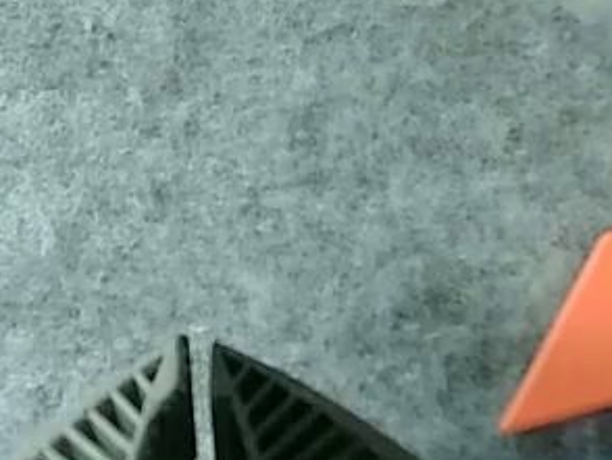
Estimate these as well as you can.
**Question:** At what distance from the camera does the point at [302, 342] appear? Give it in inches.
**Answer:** 6.5

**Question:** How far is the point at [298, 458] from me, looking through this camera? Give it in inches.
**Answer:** 4.2

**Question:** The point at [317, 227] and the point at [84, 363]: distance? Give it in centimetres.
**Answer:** 5.2

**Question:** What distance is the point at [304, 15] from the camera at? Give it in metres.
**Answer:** 0.180

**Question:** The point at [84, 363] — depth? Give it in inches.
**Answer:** 7.0

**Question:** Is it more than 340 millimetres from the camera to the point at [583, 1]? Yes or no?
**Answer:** no

